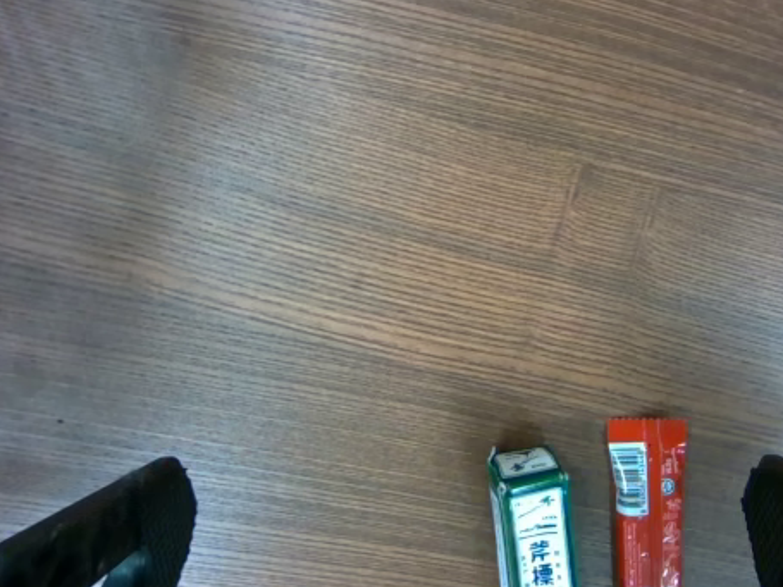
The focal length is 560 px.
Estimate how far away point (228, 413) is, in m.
0.233
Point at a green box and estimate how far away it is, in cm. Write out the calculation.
Location: (530, 484)
Endpoints: (496, 529), (569, 521)
Size in the image = √((569 - 496)² + (529 - 521)²) = 73 px
Real size ≈ 3.0 cm
Distance from the camera = focal length × real size / size in the image = 560 × 3.0 / 73 = 23.0 cm
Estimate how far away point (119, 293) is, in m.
0.224
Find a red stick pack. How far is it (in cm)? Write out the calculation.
Location: (646, 438)
Endpoints: (616, 508), (682, 508)
Size in the image = 682 - 616 = 66 px
Real size ≈ 3.0 cm
Distance from the camera = focal length × real size / size in the image = 560 × 3.0 / 66 = 25.5 cm
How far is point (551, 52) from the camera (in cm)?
23.1
